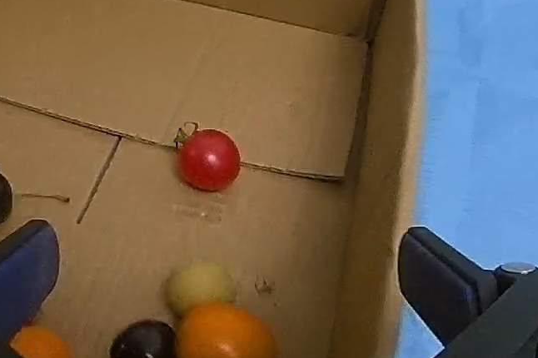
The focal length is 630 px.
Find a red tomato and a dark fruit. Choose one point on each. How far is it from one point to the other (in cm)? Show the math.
Red tomato: pixel (209, 158), depth ≈ 31.4 cm
Dark fruit: pixel (144, 350), depth ≈ 23.4 cm
Difference in the image plane ≈ 7.4 cm
Depth difference = 31.4 - 23.4 = 8.0 cm
Straight-line distance = sqrt(difference in the image plane^2 + depth difference^2) = sqrt(7.4^2 + 8.0^2) = 10.9 cm
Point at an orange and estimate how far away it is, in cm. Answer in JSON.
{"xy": [223, 345], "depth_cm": 22.4}
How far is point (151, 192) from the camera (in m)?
0.32
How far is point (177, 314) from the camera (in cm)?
26.1
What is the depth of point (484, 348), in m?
0.07
